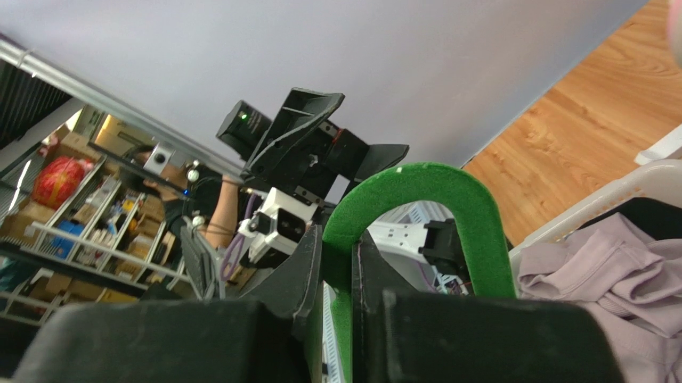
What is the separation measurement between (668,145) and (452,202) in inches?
23.58

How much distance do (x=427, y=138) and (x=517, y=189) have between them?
9.71 inches

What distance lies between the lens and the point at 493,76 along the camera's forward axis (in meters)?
0.766

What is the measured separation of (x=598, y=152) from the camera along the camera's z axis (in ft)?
1.941

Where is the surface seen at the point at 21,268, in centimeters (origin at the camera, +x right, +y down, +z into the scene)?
(-344.2, 85.4, 371.6)

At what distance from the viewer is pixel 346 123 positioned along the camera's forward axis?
0.798 metres

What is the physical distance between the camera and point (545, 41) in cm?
73.0

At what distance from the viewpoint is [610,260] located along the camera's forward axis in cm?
34.4

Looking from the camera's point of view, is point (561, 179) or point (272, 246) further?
point (561, 179)

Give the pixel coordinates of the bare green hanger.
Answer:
(416, 179)

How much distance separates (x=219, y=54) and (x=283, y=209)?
444 mm

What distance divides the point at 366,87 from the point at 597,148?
448mm

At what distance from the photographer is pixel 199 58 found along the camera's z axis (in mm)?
672

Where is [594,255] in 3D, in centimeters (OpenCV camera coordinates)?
(26.9, 6.8, 35.3)

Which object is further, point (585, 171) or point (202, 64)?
point (202, 64)

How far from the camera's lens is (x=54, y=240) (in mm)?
3545

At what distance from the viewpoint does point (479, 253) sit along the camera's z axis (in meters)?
0.117

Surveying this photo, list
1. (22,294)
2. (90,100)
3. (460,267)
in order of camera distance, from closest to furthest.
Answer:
(460,267)
(90,100)
(22,294)
